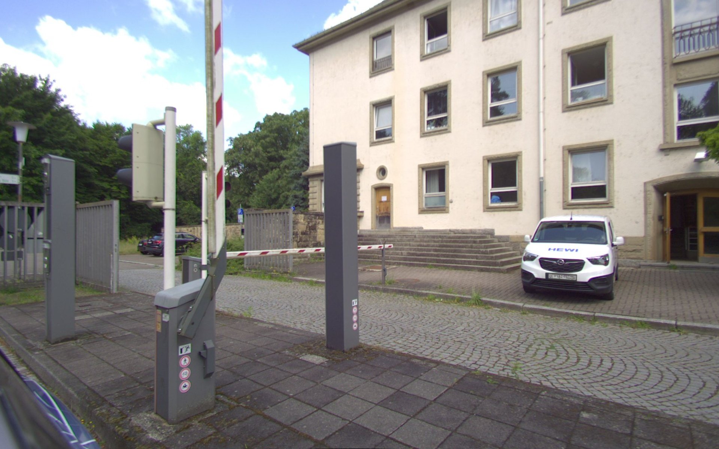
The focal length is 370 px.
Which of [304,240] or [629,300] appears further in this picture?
[304,240]

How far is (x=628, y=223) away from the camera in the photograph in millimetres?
12291

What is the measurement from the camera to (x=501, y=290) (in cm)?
907

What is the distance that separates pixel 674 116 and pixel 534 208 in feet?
16.1

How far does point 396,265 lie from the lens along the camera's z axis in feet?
45.7

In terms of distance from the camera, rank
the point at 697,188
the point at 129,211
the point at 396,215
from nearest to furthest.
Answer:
the point at 697,188 < the point at 396,215 < the point at 129,211

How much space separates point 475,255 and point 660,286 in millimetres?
4910

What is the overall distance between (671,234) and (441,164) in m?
8.36

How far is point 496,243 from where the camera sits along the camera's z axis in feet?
48.1

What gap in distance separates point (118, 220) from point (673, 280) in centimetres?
1369

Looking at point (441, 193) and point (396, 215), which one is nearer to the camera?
point (441, 193)

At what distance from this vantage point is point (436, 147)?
16897 mm

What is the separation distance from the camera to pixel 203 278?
1227 cm

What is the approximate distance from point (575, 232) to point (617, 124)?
5518 mm

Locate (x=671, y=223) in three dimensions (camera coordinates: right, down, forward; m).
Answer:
(10.10, 0.02, 11.90)

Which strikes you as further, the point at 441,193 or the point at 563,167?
the point at 441,193

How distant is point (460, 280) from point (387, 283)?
207cm

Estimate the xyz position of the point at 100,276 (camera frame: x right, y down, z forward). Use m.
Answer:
(-6.13, 1.26, 9.02)

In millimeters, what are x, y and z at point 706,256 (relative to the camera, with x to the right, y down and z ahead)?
(12206, 1108, 12948)

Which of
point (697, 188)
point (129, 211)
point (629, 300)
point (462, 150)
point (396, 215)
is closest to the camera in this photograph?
point (629, 300)

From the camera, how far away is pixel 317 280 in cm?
1162

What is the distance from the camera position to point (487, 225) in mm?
15382

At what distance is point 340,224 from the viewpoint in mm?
3882
